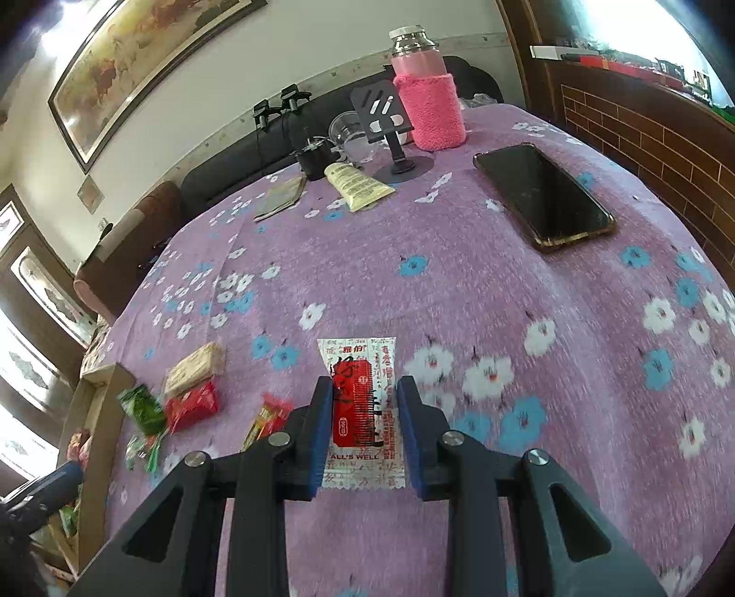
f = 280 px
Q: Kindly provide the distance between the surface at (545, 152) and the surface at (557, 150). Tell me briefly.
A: roughly 0.6 inches
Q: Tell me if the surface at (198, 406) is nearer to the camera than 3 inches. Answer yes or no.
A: No
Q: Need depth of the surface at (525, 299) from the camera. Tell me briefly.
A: 5.8 inches, roughly.
